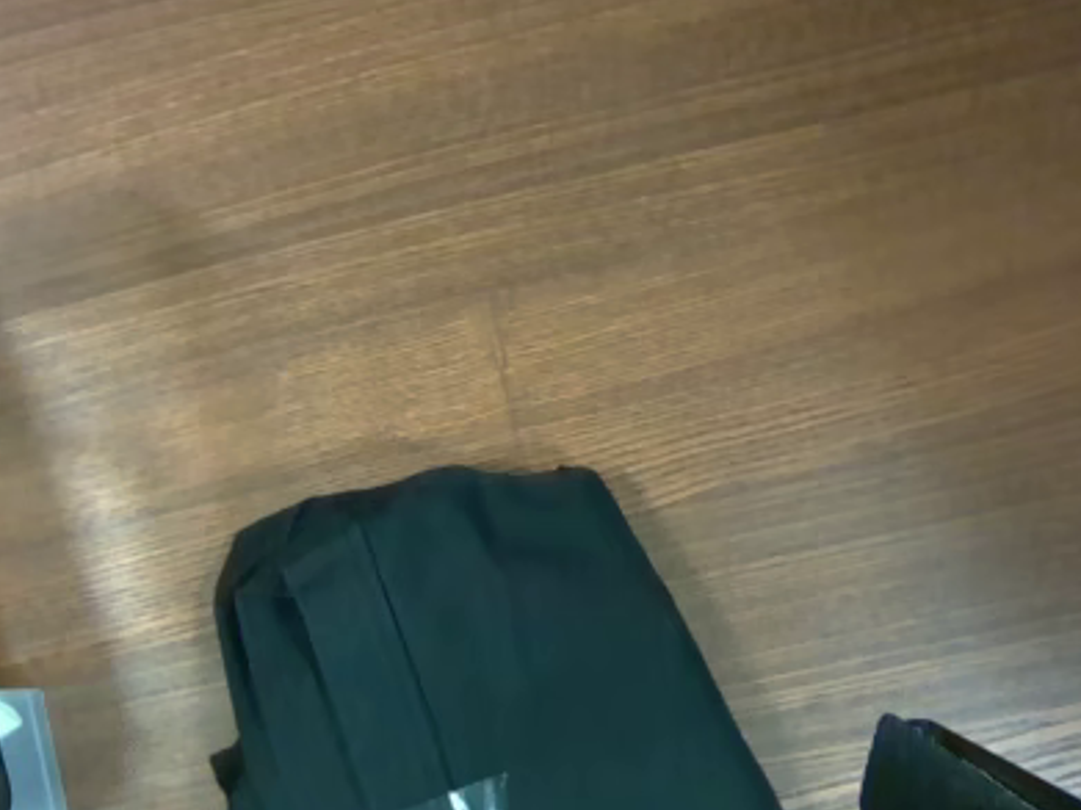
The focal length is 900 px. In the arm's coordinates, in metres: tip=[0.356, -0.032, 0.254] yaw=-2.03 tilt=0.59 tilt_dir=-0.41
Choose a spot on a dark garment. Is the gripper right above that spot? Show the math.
Dark garment: pixel (454, 637)
Spot straight below the gripper: (481, 628)
Error right in the image ~ -0.009 m
Error up in the image ~ -0.003 m
Image right, in the arm's axes = (cos(yaw), sin(yaw)) = (cos(-2.03), sin(-2.03)) = (-0.443, -0.896)
Image up, in the arm's axes = (-sin(yaw), cos(yaw)) = (0.896, -0.443)
Move = error right * image right + error up * image up = -0.009 * (-0.443, -0.896) + (-0.003) * (0.896, -0.443) = (0.001, 0.009) m
New position = tip + move = (0.356, -0.032) + (0.001, 0.009) = (0.357, -0.023) m
Distance to move = sqrt(0.001**2 + 0.009**2) = 0.009 m
Lined up (within 0.02 m)? 0.009 < 0.02, so yes
